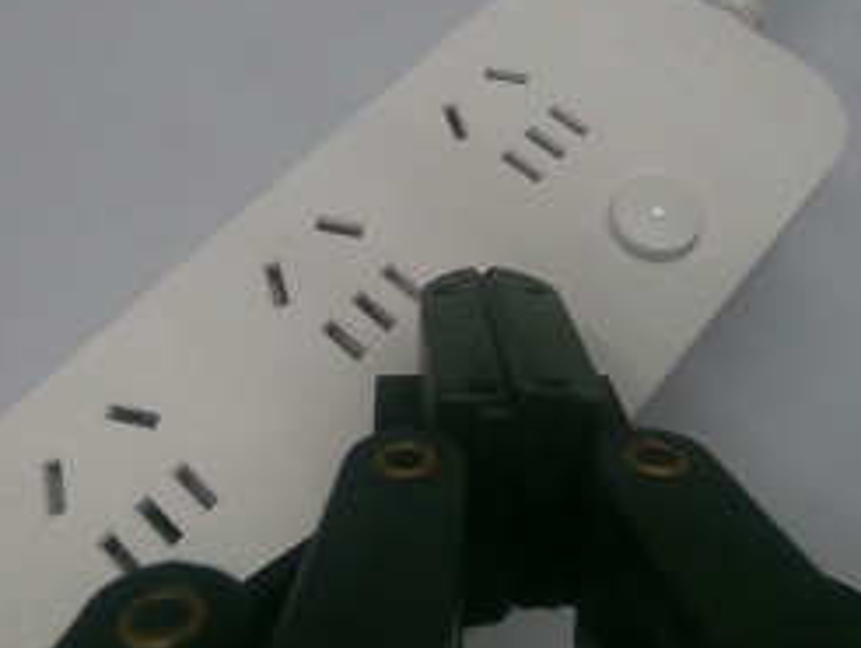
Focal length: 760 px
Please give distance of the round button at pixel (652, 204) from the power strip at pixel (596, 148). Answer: ~0.6 inches
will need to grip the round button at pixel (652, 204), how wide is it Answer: ~0.6 inches
